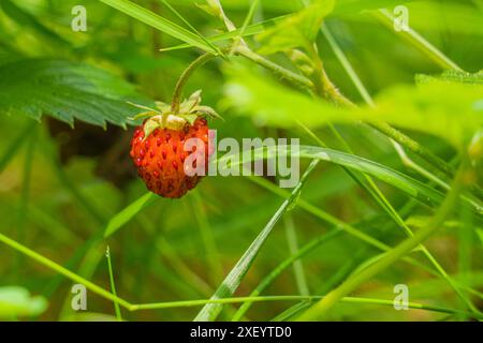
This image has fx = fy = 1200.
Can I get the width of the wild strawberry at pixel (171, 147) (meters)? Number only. 0.013
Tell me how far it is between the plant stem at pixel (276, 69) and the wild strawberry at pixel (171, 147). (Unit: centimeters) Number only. 2.3
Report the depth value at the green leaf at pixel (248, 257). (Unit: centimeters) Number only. 19.1
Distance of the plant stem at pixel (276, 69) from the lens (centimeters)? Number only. 18.8
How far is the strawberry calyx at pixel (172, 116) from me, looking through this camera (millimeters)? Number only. 201
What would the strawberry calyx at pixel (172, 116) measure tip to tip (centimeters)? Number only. 1.4
